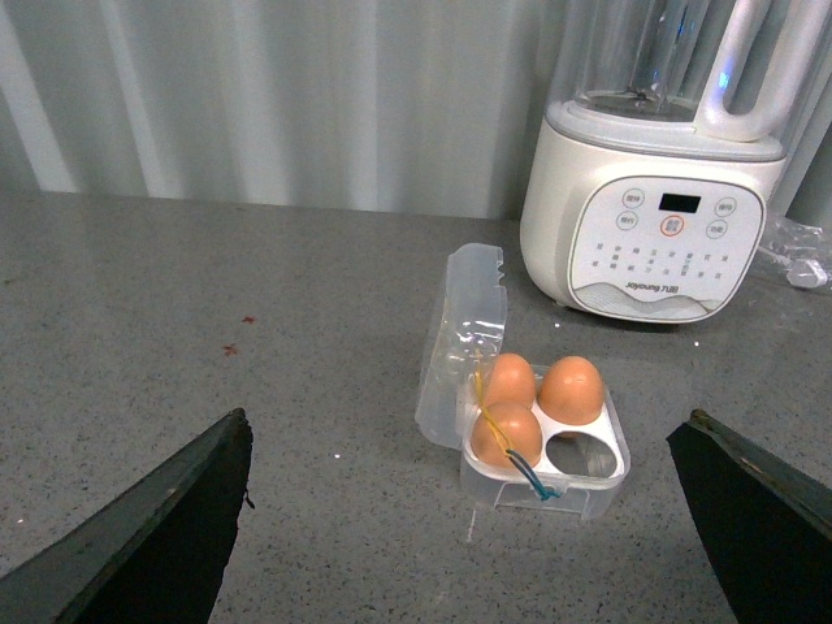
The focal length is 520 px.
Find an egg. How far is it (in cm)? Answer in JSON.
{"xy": [570, 397], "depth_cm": 32.1}
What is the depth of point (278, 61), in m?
0.627
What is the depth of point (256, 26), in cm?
60.8
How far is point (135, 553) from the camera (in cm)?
6.4
